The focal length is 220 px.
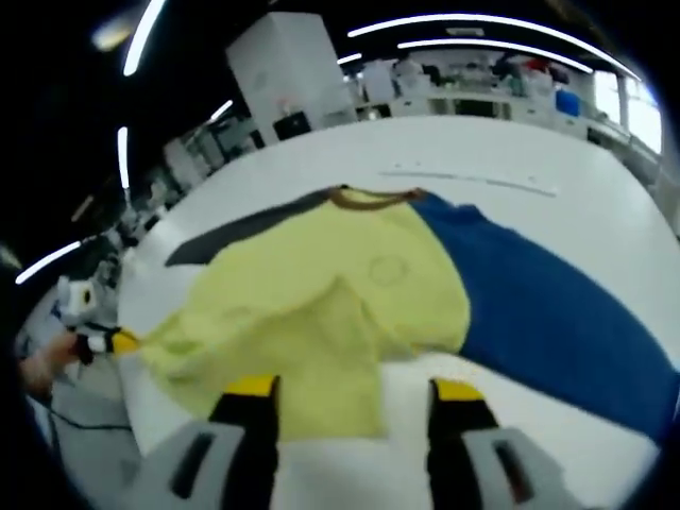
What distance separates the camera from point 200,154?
3886 mm

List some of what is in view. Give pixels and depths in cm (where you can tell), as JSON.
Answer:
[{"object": "brown collar", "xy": [372, 199], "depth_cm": 28.3}, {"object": "blue template", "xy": [543, 308]}]

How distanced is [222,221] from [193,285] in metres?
0.210

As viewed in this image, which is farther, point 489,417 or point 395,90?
point 395,90

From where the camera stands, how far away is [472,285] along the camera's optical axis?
0.525ft

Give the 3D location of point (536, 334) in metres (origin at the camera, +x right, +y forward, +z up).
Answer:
(0.136, 0.116, -0.044)

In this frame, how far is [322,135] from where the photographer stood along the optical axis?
2.577 ft

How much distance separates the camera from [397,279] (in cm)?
18.2

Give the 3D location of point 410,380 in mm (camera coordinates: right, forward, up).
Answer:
(41, 132, -71)

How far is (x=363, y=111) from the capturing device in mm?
2161

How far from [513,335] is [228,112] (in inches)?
212.32

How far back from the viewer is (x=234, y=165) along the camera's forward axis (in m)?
1.122

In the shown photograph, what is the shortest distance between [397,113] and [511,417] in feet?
7.651

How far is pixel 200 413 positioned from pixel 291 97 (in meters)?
2.830

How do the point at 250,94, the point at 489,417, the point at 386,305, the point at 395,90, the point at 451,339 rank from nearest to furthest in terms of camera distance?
the point at 489,417 < the point at 451,339 < the point at 386,305 < the point at 395,90 < the point at 250,94

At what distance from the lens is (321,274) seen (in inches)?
8.42

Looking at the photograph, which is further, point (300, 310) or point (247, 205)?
point (247, 205)

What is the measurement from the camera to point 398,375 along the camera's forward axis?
5.39 inches
